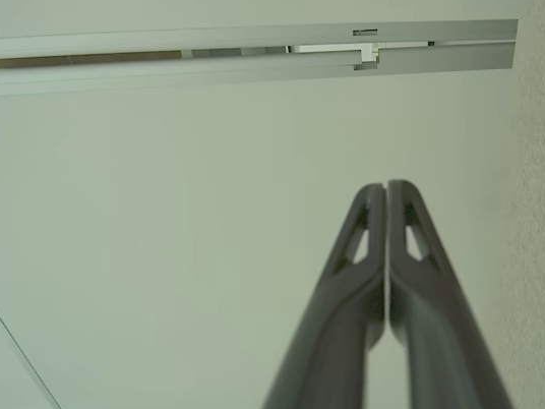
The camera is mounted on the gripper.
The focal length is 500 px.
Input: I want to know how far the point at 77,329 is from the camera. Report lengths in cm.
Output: Around 118.4 centimetres.
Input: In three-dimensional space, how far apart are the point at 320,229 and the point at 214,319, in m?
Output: Best guess: 0.342 metres.
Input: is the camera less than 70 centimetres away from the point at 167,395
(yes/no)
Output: no
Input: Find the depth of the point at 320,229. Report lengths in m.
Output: Depth: 0.922 metres.
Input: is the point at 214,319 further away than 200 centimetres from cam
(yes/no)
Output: no
